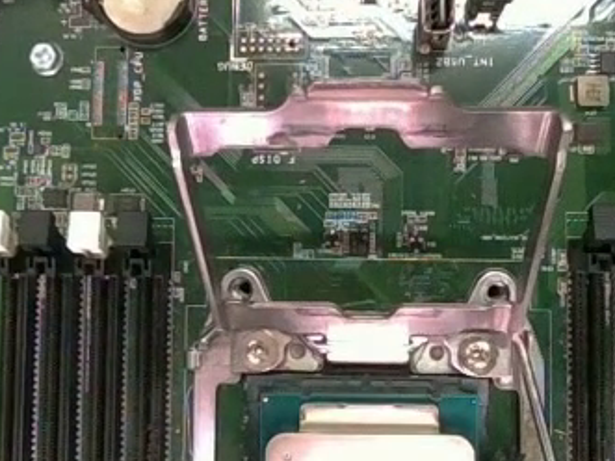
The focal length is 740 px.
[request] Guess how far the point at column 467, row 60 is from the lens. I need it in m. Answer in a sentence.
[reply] The range from the camera to the point at column 467, row 60 is 0.163 metres.
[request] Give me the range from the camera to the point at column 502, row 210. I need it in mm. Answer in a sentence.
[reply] The distance between the lens and the point at column 502, row 210 is 162 millimetres.
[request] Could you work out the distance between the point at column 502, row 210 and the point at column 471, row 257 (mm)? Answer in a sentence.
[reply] From the point at column 502, row 210 to the point at column 471, row 257 it is 12 millimetres.
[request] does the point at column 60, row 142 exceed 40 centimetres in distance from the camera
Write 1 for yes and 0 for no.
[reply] 0
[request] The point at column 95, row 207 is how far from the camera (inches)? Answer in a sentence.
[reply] The z-distance from the camera to the point at column 95, row 207 is 6.6 inches.
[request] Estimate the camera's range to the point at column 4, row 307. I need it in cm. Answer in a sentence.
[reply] From the viewpoint of this photo, the point at column 4, row 307 is 16.6 centimetres away.
